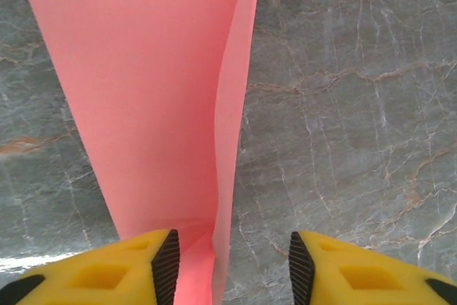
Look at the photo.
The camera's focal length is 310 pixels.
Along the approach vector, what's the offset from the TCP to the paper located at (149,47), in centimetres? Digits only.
5.3
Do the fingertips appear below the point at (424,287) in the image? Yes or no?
No
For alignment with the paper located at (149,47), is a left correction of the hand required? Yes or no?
Yes
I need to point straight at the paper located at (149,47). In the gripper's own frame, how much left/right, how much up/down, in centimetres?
3.4 left, 4.8 up
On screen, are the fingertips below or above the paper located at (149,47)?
Below
